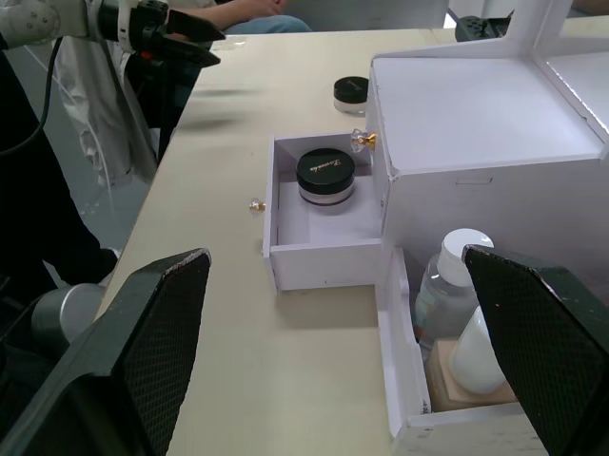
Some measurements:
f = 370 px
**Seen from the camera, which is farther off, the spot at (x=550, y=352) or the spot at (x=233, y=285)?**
the spot at (x=233, y=285)

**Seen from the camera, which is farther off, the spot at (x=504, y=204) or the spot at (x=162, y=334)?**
the spot at (x=504, y=204)

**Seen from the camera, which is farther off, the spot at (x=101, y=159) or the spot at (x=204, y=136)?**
the spot at (x=101, y=159)

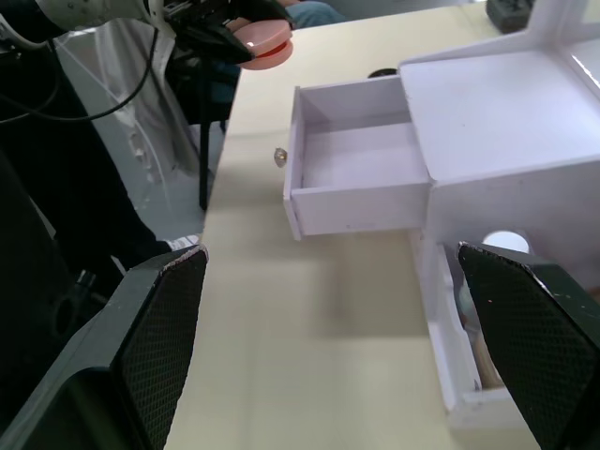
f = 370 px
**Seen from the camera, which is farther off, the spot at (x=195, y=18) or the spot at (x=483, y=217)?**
the spot at (x=195, y=18)

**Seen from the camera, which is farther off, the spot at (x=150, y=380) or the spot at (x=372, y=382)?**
the spot at (x=372, y=382)

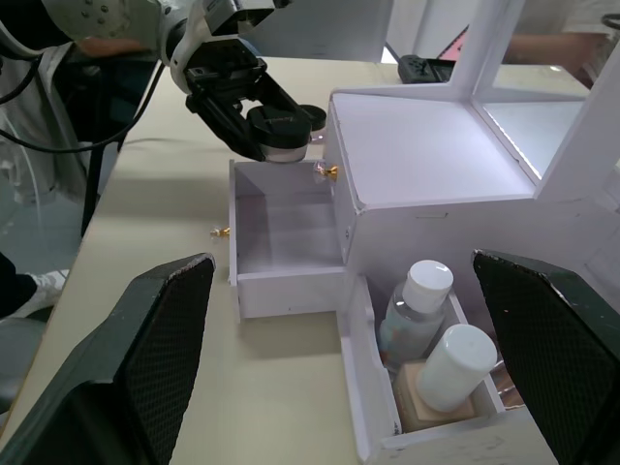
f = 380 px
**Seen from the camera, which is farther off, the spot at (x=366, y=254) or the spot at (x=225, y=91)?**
the spot at (x=225, y=91)

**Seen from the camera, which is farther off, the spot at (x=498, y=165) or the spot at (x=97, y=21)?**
the spot at (x=97, y=21)

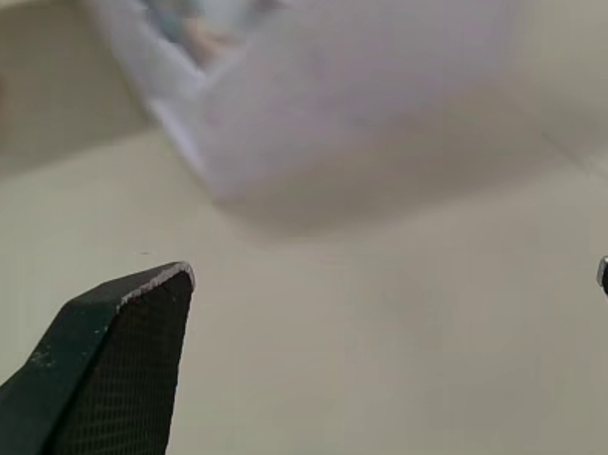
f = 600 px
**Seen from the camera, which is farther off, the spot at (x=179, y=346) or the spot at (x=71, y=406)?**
the spot at (x=179, y=346)

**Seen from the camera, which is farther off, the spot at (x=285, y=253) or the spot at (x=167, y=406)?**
the spot at (x=285, y=253)

